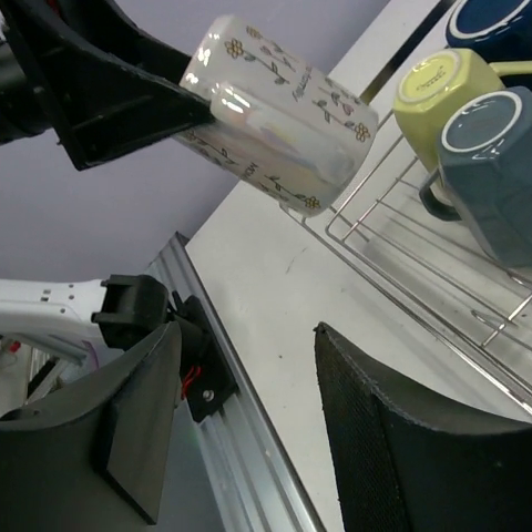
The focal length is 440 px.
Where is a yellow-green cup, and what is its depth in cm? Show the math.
Pixel: (453, 77)
Edge pixels: (401, 129), (528, 61)
Span in pixels = √((528 − 401)² + (129 − 61)²) = 144 px
Physical span ≈ 10.3 cm
Distance = focal length × physical span / span in pixels = 440 × 10.3 / 144 = 31.5 cm
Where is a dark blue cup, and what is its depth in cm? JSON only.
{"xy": [504, 30], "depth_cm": 32.8}
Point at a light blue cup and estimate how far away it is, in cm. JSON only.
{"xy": [518, 172], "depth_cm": 24.4}
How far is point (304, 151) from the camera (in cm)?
24.9
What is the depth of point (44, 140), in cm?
65.5
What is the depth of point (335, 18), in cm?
71.1
